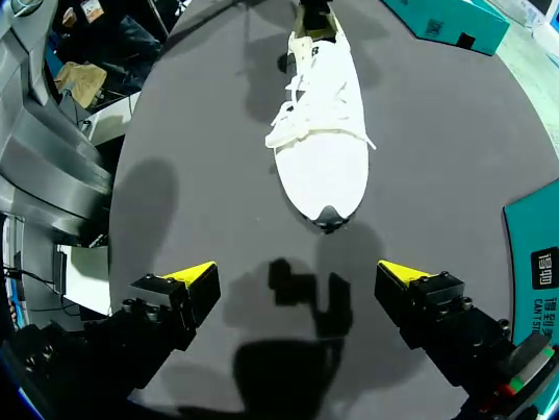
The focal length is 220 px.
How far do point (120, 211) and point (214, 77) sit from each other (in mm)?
277

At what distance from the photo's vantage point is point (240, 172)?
272mm

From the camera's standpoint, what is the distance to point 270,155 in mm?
273

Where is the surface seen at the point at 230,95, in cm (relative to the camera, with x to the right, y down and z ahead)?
(-8.1, -17.8, 31.0)

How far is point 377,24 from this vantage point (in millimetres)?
327

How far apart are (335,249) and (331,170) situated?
0.090 metres

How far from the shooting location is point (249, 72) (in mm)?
319

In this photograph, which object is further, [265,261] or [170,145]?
[170,145]

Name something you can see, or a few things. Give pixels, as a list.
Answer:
- laces (308,119)

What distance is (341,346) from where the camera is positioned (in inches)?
8.10

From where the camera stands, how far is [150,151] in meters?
0.305

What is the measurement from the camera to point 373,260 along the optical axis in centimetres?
22.5

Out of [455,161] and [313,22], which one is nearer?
[313,22]

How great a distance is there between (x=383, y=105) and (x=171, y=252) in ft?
1.177

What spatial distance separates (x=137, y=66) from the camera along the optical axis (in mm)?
1118

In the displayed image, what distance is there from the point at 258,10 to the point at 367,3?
0.300 m

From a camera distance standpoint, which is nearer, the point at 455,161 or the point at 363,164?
the point at 363,164

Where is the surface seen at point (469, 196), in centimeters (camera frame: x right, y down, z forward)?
(26.1, -1.0, 22.0)
